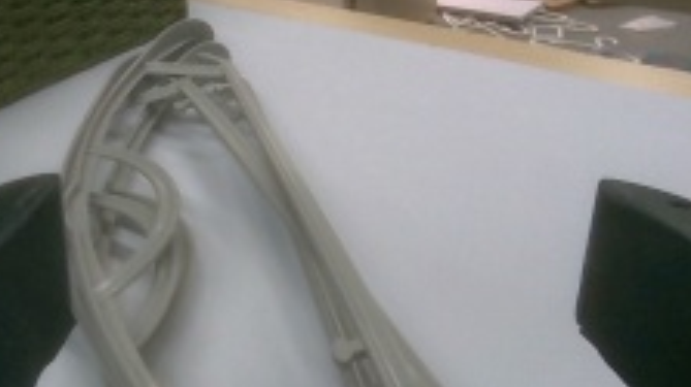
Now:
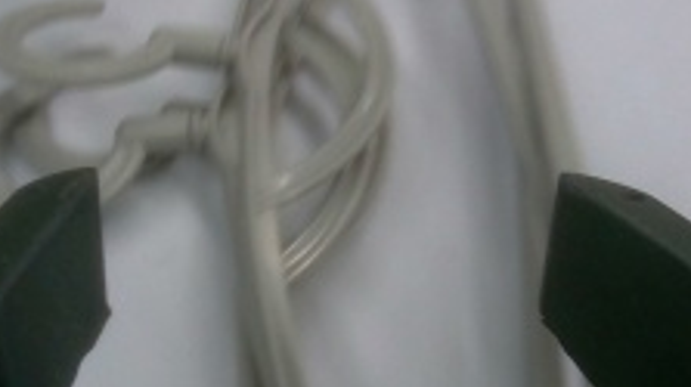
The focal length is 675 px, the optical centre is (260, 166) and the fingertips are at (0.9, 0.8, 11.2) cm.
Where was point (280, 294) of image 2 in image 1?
[133, 354]
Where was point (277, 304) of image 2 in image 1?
[133, 360]
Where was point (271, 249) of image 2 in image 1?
[118, 327]
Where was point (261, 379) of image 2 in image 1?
out of view
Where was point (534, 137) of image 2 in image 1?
[296, 222]
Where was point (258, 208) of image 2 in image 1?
[100, 304]
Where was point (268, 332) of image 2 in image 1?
[130, 380]
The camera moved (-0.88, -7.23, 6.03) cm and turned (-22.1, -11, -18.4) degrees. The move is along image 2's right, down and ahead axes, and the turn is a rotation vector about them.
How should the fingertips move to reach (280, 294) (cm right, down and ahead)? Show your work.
Same point in image 1: (133, 354)
Lens distortion: small
With the camera's turn undone = (133, 354) rotated by (22.1, 11, 18.4) degrees = (255, 64)
Disparity in y = 64 - 294 = -230 px
Pixels from centre = 64 - 166 = -102 px
Depth = (focal length × move down - pixels from centre × move ahead) / disparity = (675 × (-7.23) - (-102) × 6.03) / (-230) = (-4880.25 - (-615.06)) / (-230) = -4265.19 / (-230) = 18.5 cm
Right of the camera = (x - centre x) × depth / focal length = (280 - 260) × 18.5 / 675 = 0.5 cm
Down from the camera = (y - centre y) × depth / focal length = (294 - 166) × 18.5 / 675 = 3.5 cm
From the fingertips = (right, down, depth) - fingertips = (0.5, 3.5, 18.5) - (0.9, 0.8, 11.2) = (-0.4, 2.7, 7.3) cm
Between the fingers? no
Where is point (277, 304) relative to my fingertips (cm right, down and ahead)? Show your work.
Same point in image 1: (133, 360)
Lens distortion: small
With the camera's turn undone = (133, 360) rotated by (22.1, 11, 18.4) degrees = (254, 70)
Disparity in y = 70 - 304 = -234 px
Pixels from centre = 70 - 166 = -96 px
Depth = (focal length × move down - pixels from centre × move ahead) / disparity = (675 × (-7.23) - (-96) × 6.03) / (-234) = (-4880.25 - (-578.88)) / (-234) = -4301.37 / (-234) = 18.4 cm
Right of the camera = (x - centre x) × depth / focal length = (277 - 260) × 18.4 / 675 = 0.5 cm
Down from the camera = (y - centre y) × depth / focal length = (304 - 166) × 18.4 / 675 = 3.8 cm
From the fingertips = (right, down, depth) - fingertips = (0.5, 3.8, 18.4) - (0.9, 0.8, 11.2) = (-0.4, 3.0, 7.2) cm
Between the fingers? no
